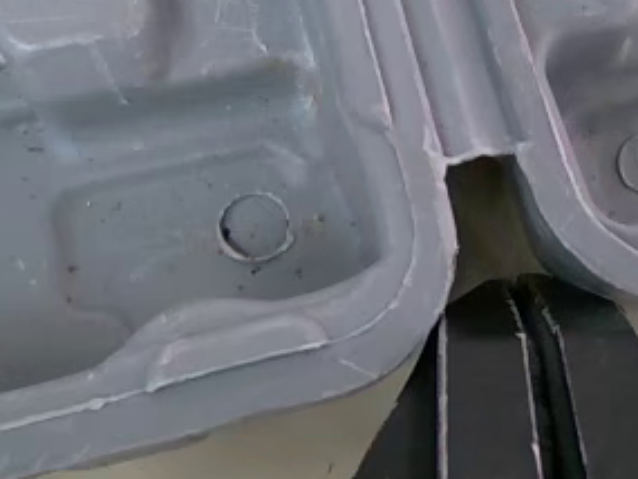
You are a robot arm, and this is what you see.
1. How much depth separates pixel (428, 202) from pixel (88, 229)? Reply in plain English.
Close to 24 millimetres.
2. I want to know how far pixel (433, 283) is from the camera. Reply in plain English.
That's 75 millimetres.
3. If you measured straight from pixel (428, 202) to pixel (451, 57) with a ruler, what would you get? Reply in plain English.
They're about 17 millimetres apart.
4. Can you tell how far pixel (36, 224) is from the camera? Reply in plain English.
About 103 millimetres.
5. Has pixel (404, 184) got more than 42 millimetres of space between it and the camera? True or false?
true
6. please estimate depth for pixel (301, 374)
Reply in plain English.
I'd say 74 millimetres.
7. Depth reading at pixel (451, 57)? Reply in plain English.
About 85 millimetres.
8. How far apart, point to point, are pixel (433, 283) and pixel (36, 224)? Reply in plain English.
50 millimetres or so.
